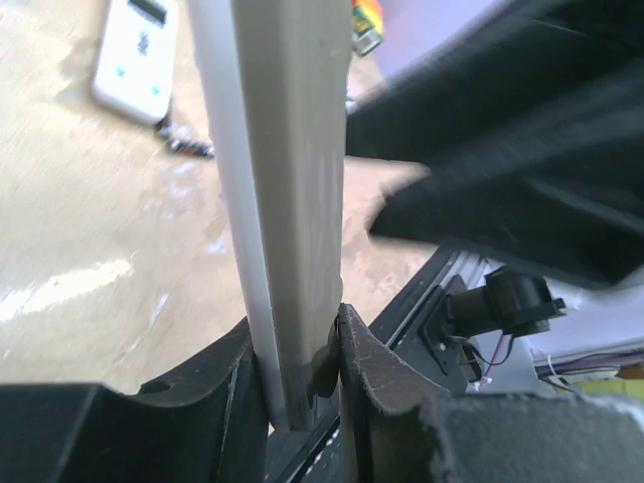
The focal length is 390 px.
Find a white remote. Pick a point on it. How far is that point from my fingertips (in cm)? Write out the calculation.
Where the fingertips would meet: at (306, 309), depth ≈ 14.8 cm
White remote: at (133, 81), depth ≈ 27.6 cm
Ahead = object depth - fingertip depth = 27.6 - 14.8 = 12.8 cm
Right of the fingertips ≈ -13.1 cm
Down from the fingertips ≈ -14.1 cm
Straight-line distance = √(ahead² + right² + down²) = √(12.8² + (-13.1)² + (-14.1)²) = 23.1 cm
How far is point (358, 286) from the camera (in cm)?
43.7
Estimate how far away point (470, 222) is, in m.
0.089
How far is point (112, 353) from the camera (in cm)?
22.3
